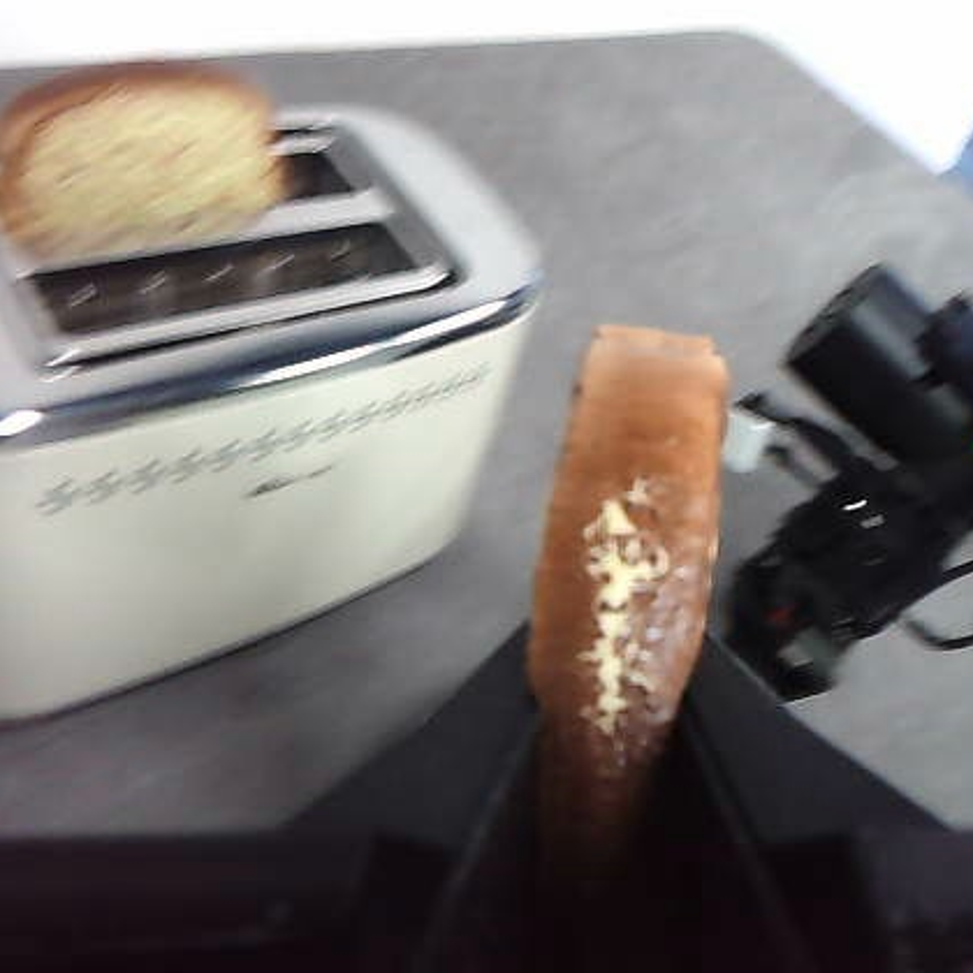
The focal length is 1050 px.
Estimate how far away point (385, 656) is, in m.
0.507
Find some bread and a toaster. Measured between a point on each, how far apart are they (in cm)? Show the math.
Bread: pixel (140, 156), depth ≈ 37.7 cm
Toaster: pixel (135, 462), depth ≈ 35.1 cm
Offset across the image ≈ 10.8 cm
Depth offset = 37.7 − 35.1 = 2.6 cm
Total distance = √(offset across the image² + depth offset²) = √(10.8² + 2.6²) = 11.1 cm
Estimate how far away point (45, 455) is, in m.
0.328
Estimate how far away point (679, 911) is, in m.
0.102
